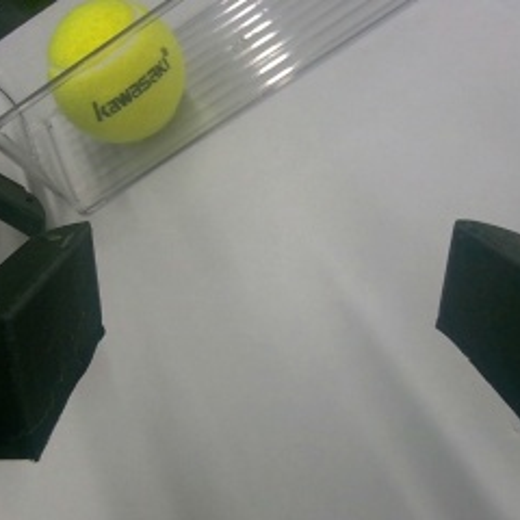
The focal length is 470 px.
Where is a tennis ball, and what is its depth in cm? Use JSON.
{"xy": [118, 94], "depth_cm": 21.3}
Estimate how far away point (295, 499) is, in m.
0.163
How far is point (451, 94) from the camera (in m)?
0.210
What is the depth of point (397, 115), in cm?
21.6
